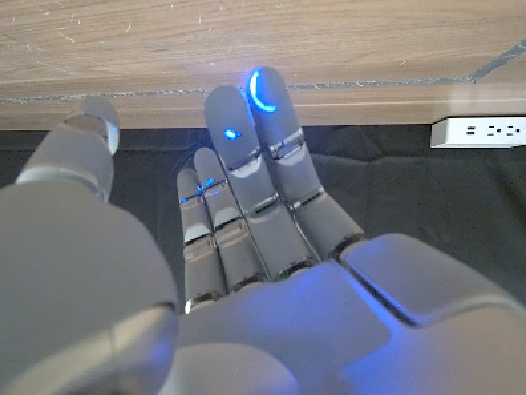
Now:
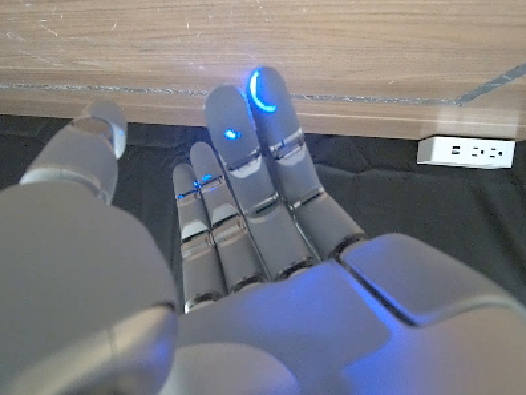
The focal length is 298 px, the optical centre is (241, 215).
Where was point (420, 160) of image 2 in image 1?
[434, 144]
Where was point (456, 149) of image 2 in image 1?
[471, 130]
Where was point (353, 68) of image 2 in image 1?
[364, 51]
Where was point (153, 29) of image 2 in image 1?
[166, 28]
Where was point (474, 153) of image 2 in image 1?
[491, 132]
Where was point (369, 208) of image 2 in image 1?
[385, 196]
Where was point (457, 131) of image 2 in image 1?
[471, 110]
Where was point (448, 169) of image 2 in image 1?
[464, 151]
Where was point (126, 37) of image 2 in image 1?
[140, 38]
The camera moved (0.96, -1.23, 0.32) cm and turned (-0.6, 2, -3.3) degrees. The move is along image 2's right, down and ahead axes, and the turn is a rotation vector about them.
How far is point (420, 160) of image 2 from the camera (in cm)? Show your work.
In image 1: (434, 144)
Lens distortion: small
Corrected for the turn = (434, 144) rotated by (0.6, -2, 3.3) degrees = (424, 153)
Parallax in y = 153 - 160 = -7 px, too small to triangulate
Estimated depth ≈ 60.8 cm
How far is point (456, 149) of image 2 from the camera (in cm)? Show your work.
In image 1: (471, 130)
Lens distortion: small, but non-square pixels can throw off triangulation
Estimated depth ≈ 55.3 cm
